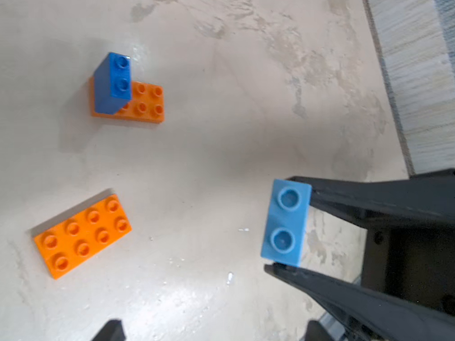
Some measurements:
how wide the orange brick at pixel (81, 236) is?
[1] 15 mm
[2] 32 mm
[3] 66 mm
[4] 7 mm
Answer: 2
